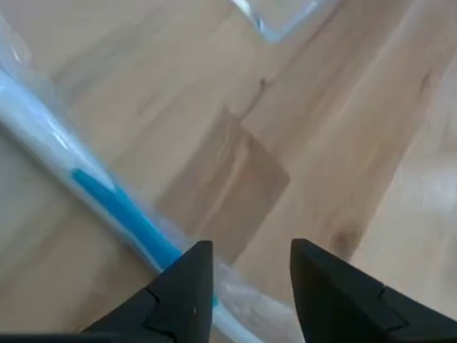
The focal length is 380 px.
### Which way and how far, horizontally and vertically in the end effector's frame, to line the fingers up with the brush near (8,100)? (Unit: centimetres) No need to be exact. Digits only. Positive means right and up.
[-7, 4]

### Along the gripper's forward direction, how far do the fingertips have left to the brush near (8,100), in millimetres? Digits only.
13

